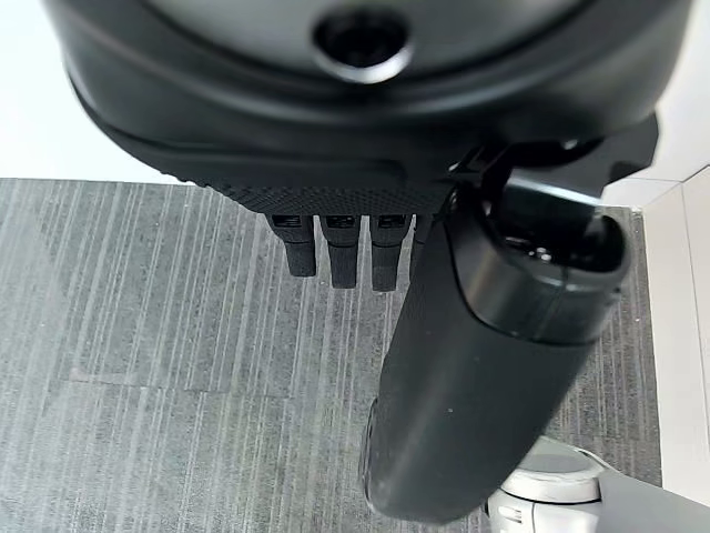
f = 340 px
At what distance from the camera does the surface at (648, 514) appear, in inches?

6.8 in

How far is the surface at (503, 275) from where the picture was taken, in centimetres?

5.1 cm

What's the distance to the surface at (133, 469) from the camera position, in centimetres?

53.7 cm

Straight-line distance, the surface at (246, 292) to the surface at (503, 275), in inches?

24.0 in

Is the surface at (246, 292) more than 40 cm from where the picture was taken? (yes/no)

Yes

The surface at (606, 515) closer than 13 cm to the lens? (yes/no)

No

